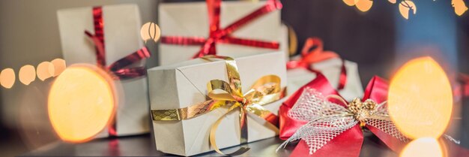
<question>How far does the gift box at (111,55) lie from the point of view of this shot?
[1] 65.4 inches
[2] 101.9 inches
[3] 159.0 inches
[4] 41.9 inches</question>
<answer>4</answer>
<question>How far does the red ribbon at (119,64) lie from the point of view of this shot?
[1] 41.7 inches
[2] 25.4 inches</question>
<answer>1</answer>
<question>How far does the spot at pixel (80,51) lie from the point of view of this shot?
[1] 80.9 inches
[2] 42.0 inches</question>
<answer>2</answer>
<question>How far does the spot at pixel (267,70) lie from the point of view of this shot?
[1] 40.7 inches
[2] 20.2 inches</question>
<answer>1</answer>
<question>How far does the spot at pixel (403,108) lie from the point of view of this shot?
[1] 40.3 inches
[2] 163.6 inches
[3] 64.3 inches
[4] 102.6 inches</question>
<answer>1</answer>
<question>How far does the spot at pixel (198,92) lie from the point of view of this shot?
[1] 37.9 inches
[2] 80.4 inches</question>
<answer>1</answer>
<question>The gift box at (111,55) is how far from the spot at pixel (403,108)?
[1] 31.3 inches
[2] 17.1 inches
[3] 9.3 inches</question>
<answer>2</answer>
